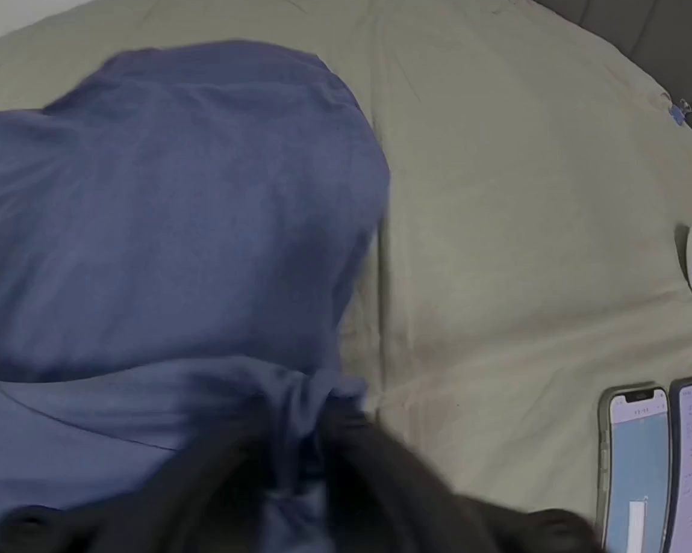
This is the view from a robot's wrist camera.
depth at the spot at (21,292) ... 5.7 in
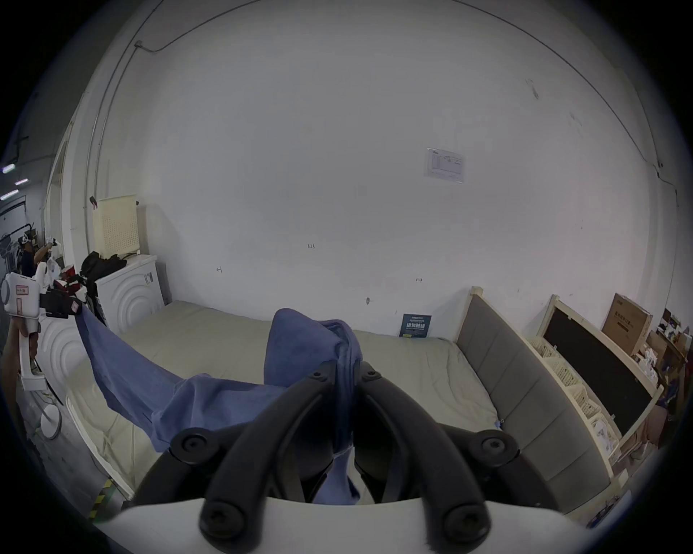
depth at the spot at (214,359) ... 30.8 in
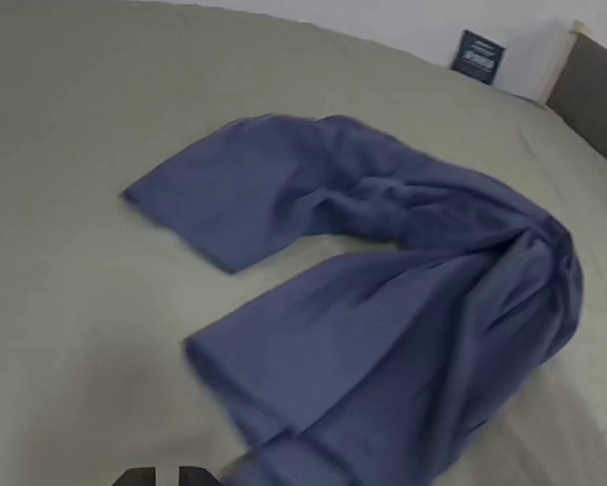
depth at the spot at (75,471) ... 6.0 in
